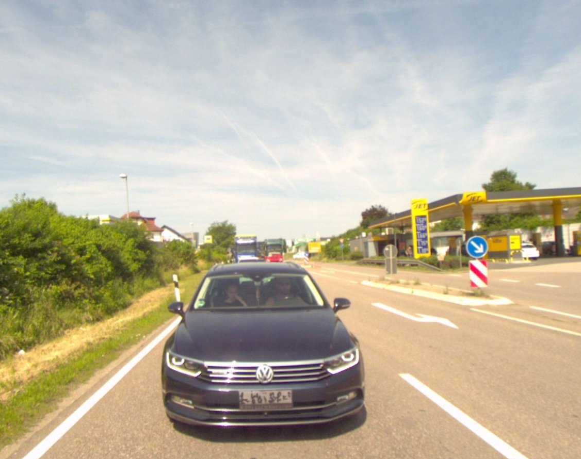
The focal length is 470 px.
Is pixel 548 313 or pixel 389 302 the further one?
pixel 389 302

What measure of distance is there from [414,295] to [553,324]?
6307 mm

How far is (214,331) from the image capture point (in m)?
4.42

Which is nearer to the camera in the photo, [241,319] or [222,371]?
[222,371]

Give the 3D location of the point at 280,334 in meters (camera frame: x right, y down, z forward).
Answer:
(-0.12, 1.01, 4.41)

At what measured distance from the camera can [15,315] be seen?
10.7 meters

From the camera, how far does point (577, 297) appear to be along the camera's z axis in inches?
619

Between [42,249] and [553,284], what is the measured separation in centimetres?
1973

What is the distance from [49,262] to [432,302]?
1168 cm

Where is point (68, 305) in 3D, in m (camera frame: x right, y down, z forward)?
(-7.06, 2.41, 14.08)

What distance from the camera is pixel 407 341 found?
888 cm

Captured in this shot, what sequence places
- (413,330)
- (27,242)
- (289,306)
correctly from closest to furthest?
(289,306) < (413,330) < (27,242)

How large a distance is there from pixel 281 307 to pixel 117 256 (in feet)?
56.8

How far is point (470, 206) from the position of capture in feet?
143

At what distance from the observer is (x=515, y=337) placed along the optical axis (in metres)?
8.94

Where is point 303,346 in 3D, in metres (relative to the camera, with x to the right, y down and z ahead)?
(0.09, 1.05, 4.15)

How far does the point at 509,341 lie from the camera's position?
8.76 meters

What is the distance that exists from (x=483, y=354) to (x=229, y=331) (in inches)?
192

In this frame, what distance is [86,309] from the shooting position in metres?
14.7

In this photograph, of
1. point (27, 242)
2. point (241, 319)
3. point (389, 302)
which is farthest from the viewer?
point (389, 302)

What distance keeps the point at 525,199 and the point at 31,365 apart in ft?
136

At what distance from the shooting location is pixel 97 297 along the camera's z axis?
15329 mm

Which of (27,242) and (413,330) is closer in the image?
(413,330)
